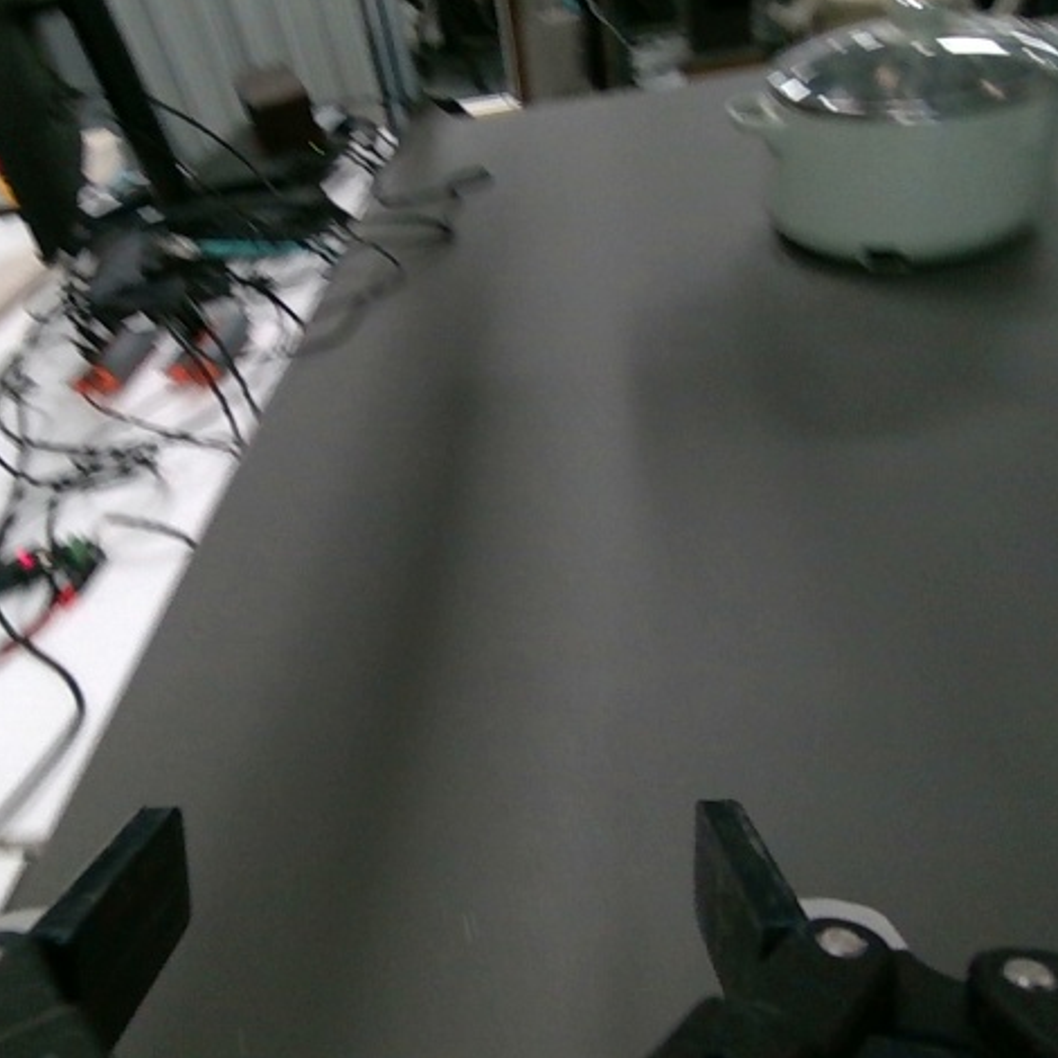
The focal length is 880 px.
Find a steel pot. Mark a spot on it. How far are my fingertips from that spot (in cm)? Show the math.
Where the fingertips would meet: pixel (443, 858), depth ≈ 16.4 cm
Steel pot: pixel (908, 124), depth ≈ 67.1 cm
Forward = object depth - fingertip depth = 67.1 - 16.4 = 50.7 cm
Right of the fingertips ≈ 32.8 cm
Down from the fingertips ≈ -37.6 cm
Straight-line distance = √(forward² + right² + down²) = √(50.7² + 32.8² + (-37.6)²) = 71.1 cm
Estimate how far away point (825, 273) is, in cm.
78.3
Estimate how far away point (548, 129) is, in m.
1.22
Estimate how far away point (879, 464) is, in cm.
58.3
